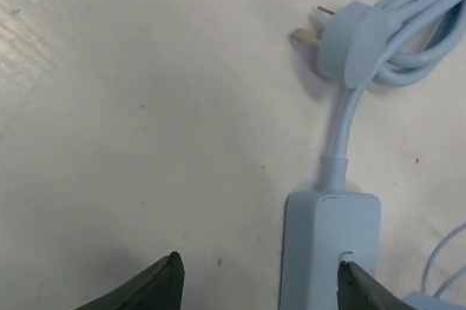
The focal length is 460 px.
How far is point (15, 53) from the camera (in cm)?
16.5
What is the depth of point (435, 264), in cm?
31.7
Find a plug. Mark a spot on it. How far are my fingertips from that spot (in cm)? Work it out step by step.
Where the fingertips would meet: at (259, 269), depth ≈ 14.9 cm
Plug: at (352, 43), depth ≈ 19.9 cm
Ahead = object depth - fingertip depth = 19.9 - 14.9 = 5.0 cm
Right of the fingertips ≈ 3.8 cm
Down from the fingertips ≈ -9.2 cm
Total distance = √(ahead² + right² + down²) = √(5.0² + 3.8² + (-9.2)²) = 11.1 cm
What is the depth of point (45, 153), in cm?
17.6
